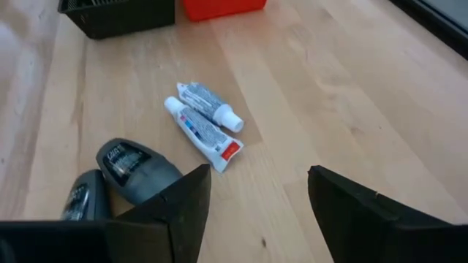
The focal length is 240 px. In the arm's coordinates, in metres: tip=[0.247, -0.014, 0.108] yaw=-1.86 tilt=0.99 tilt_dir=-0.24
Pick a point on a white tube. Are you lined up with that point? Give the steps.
White tube: at (218, 145)
Spot straight below the gripper: (256, 232)
Error right in the image ≈ -0.034 m
Error up in the image ≈ 0.076 m
Image right, in the arm's axes = (cos(yaw), sin(yaw)) = (cos(-1.86), sin(-1.86)) = (-0.285, -0.958)
Image up, in the arm's axes = (-sin(yaw), cos(yaw)) = (0.958, -0.285)
Move = error right × image right + error up × image up = -0.034 × (-0.285, -0.958) + 0.076 × (0.958, -0.285) = (0.082, 0.011) m
Goal = tip + move = (0.247, -0.014) + (0.082, 0.011) = (0.329, -0.003) m
Length of the move = √(0.082² + 0.011²) = 0.083 m
Lined up (within 0.02 m)? 0.083 ≥ 0.02, so no
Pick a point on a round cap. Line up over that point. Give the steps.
Round cap: at (231, 121)
Spot straight below the gripper: (256, 232)
Error right in the image ≈ -0.021 m
Error up in the image ≈ 0.103 m
Image right, in the arm's axes = (cos(yaw), sin(yaw)) = (cos(-1.86), sin(-1.86)) = (-0.285, -0.958)
Image up, in the arm's axes = (-sin(yaw), cos(yaw)) = (0.958, -0.285)
Move = error right × image right + error up × image up = -0.021 × (-0.285, -0.958) + 0.103 × (0.958, -0.285) = (0.105, -0.009) m
Goal = tip + move = (0.247, -0.014) + (0.105, -0.009) = (0.352, -0.023) m
Length of the move = √(0.105² + (-0.009)²) = 0.105 m
Lined up already (within 0.02 m)? 0.105 ≥ 0.02, so no
